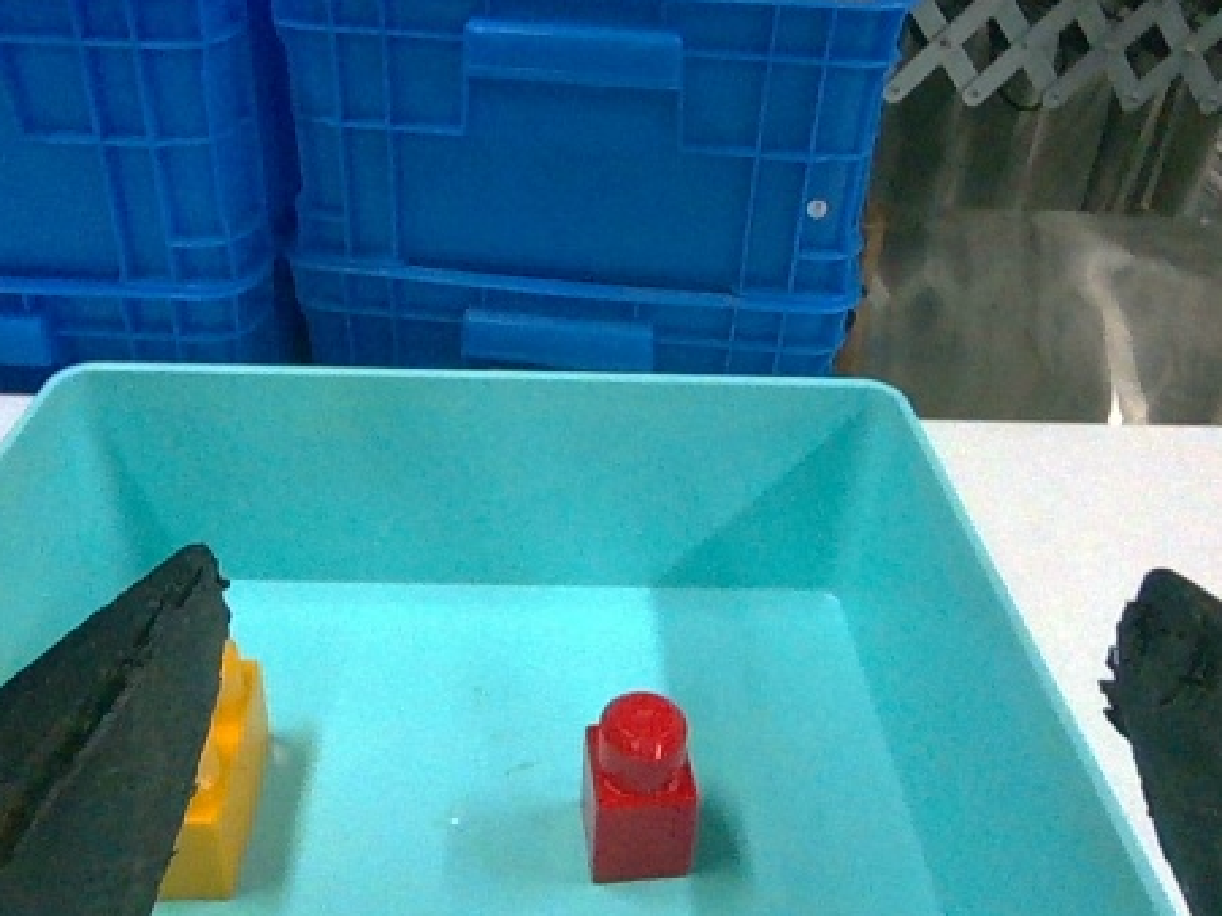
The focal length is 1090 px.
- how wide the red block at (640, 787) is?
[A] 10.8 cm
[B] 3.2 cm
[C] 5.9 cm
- B
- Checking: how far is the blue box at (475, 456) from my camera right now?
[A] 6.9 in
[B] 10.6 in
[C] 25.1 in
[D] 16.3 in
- D
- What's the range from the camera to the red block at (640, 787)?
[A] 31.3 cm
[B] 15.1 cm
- A
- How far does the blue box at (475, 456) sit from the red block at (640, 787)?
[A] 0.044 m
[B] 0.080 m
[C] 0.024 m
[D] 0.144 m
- D
